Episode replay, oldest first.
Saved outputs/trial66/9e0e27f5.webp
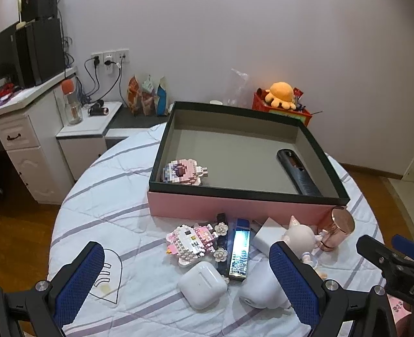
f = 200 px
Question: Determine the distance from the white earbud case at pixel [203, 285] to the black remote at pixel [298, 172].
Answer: 25.4 centimetres

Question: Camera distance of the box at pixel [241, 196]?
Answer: 22.7 centimetres

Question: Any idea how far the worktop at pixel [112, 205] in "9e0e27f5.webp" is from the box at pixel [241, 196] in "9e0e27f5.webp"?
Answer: 17.2 centimetres

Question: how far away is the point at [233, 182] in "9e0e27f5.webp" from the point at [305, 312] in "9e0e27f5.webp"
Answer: 25.4 centimetres

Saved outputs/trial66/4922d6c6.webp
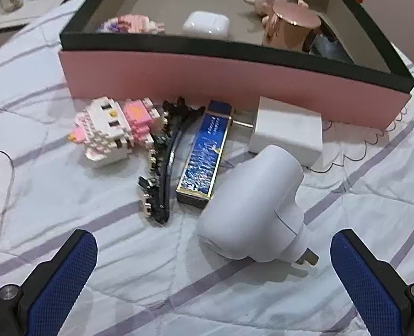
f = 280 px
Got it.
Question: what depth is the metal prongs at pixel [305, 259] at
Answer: 15.0 centimetres

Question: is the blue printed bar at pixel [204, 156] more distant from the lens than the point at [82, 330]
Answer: yes

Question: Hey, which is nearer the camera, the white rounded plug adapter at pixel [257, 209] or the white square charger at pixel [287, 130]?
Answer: the white rounded plug adapter

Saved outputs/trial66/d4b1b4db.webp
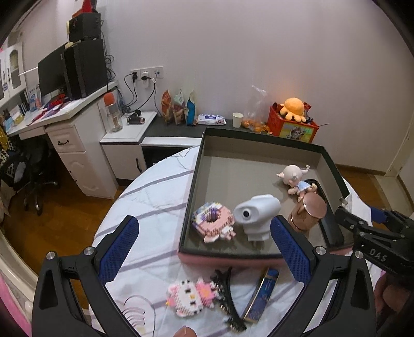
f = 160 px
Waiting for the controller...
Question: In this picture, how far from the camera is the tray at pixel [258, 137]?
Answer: 30.6 centimetres

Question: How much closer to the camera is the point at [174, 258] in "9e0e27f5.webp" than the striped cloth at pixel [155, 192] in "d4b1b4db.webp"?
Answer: 5.6 centimetres

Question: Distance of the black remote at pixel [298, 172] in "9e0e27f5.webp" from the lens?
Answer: 32.9 centimetres

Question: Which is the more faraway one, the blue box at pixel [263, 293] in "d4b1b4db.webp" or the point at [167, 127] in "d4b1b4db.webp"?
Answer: the point at [167, 127] in "d4b1b4db.webp"

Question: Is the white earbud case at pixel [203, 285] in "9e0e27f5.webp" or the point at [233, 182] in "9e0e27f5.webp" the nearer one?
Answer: the white earbud case at pixel [203, 285] in "9e0e27f5.webp"

